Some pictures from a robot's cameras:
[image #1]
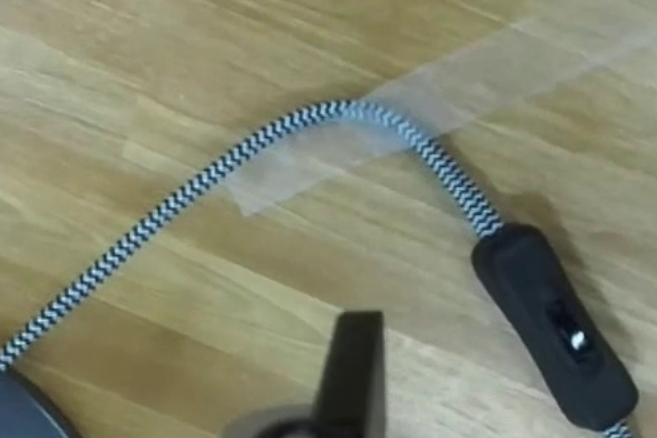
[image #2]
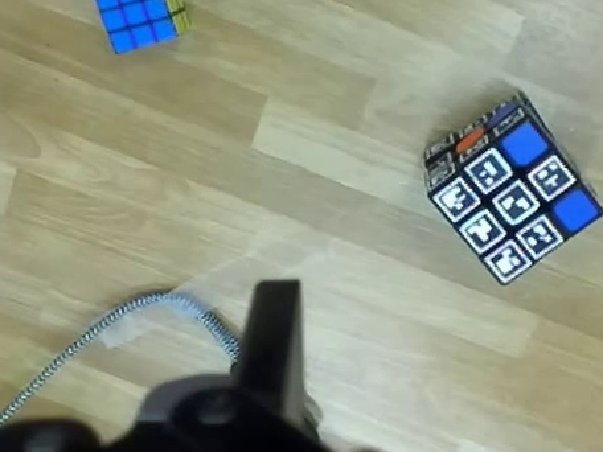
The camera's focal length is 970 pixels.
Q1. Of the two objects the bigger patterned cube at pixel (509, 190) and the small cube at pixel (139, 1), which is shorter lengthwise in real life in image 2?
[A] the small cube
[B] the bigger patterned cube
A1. [A]

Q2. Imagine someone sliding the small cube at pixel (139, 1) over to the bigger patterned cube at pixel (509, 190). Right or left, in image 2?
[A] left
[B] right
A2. [B]

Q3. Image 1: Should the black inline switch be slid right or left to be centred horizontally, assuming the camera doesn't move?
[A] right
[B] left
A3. [B]

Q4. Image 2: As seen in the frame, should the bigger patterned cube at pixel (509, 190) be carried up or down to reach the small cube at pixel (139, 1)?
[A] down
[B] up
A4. [B]

